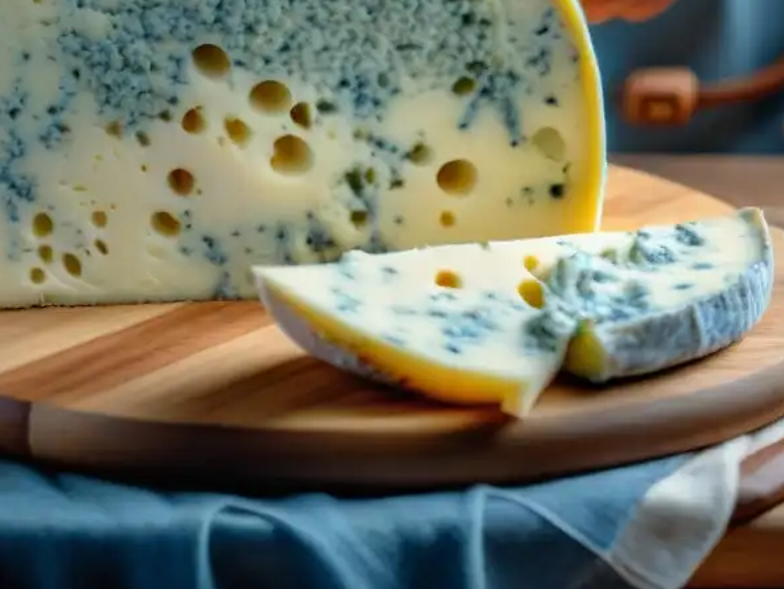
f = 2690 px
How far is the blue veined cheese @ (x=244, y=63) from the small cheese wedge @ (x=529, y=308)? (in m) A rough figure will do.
0.15 m
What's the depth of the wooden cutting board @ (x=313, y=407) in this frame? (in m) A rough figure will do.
0.86 m
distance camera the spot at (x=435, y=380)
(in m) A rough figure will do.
0.85 m
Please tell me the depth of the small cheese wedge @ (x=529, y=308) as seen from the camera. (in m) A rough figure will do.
0.89 m
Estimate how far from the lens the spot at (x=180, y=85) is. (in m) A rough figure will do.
0.97 m
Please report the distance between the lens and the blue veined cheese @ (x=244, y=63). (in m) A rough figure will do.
0.97 m
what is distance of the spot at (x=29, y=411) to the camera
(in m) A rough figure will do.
0.86 m
